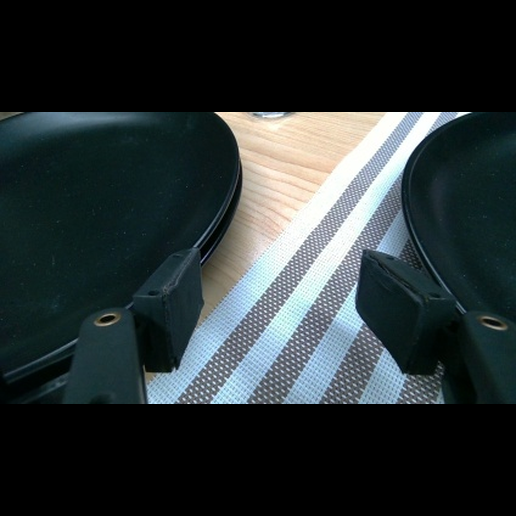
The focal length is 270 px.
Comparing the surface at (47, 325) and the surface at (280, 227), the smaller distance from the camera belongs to the surface at (47, 325).
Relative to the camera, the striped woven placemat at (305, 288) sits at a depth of 130 millimetres.
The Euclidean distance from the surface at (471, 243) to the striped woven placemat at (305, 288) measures 82 millimetres.
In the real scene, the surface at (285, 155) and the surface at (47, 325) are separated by 175 millimetres, point to point.
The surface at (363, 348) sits 111 millimetres from the camera.
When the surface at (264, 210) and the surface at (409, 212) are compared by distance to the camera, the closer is the surface at (409, 212).
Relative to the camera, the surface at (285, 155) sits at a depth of 198 millimetres.
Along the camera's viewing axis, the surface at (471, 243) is 125 millimetres out.
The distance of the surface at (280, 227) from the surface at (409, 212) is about 67 millimetres.
